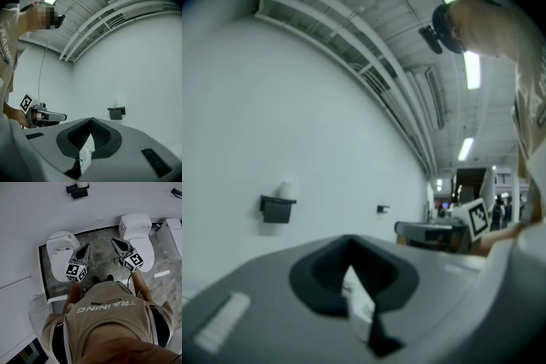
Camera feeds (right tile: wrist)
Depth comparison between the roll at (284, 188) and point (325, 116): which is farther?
Point (325, 116)
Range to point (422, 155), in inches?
117.6 in
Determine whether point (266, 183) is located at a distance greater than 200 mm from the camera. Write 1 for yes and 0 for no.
1
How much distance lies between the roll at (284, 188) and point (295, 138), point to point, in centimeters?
32.3 cm
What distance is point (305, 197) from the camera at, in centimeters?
59.9 cm
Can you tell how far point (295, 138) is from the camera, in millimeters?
547 mm
